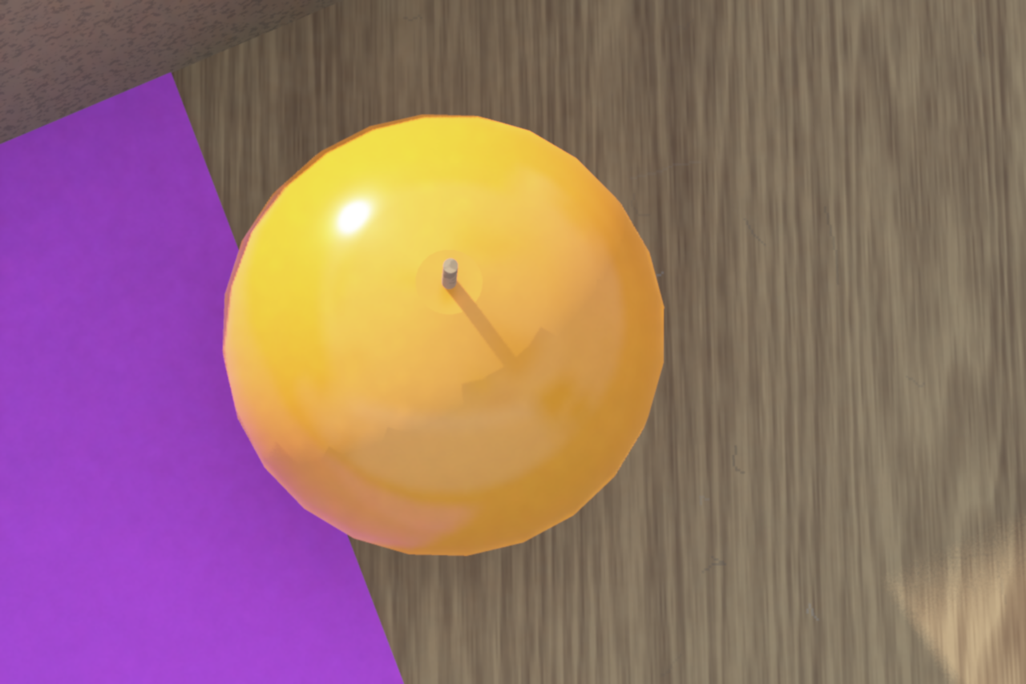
Query: Could you figure out which of the point at <437, 389> and the point at <801, 168> is farther away?
Result: The point at <801, 168>
Query: In this picture, how far from the camera is the point at <504, 325>?
Result: 0.554 m
Query: Depth estimate for the point at <759, 368>, please.
Result: 0.628 m
Query: Tell me the distance from the viewpoint to the point at <336, 487>.
Result: 0.566 m
